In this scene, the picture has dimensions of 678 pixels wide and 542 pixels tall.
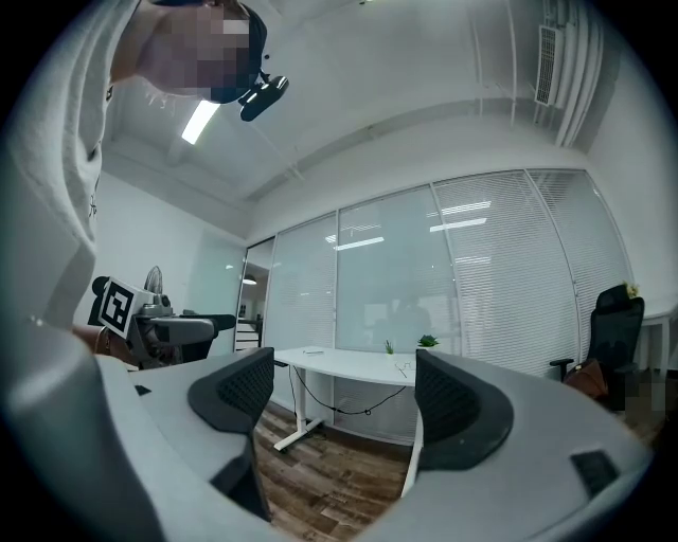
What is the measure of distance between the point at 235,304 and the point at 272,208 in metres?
1.85

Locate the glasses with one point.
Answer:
(403, 366)

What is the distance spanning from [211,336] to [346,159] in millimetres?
2609

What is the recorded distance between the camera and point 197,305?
1918 millimetres

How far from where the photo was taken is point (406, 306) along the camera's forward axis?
1.24 meters

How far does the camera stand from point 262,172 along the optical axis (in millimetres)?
2363

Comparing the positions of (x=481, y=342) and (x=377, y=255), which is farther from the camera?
(x=377, y=255)

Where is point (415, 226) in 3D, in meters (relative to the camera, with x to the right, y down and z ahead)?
(0.689, -0.436, 1.360)

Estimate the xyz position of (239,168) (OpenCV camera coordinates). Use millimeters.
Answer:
(-1788, -1860, 2267)

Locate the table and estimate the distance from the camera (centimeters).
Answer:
[349, 364], 89.8 centimeters

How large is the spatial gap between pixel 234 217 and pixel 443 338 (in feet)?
11.93

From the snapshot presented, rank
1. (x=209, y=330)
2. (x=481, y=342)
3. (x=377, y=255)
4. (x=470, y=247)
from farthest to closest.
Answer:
(x=377, y=255) > (x=470, y=247) > (x=481, y=342) > (x=209, y=330)

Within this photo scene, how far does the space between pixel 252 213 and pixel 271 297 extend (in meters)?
2.14

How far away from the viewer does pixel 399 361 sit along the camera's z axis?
93.5 cm

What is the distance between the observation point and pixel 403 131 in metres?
1.71

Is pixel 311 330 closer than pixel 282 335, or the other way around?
pixel 311 330

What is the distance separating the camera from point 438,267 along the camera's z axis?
46.65 inches

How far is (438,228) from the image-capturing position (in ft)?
4.11

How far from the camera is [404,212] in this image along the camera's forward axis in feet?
4.77
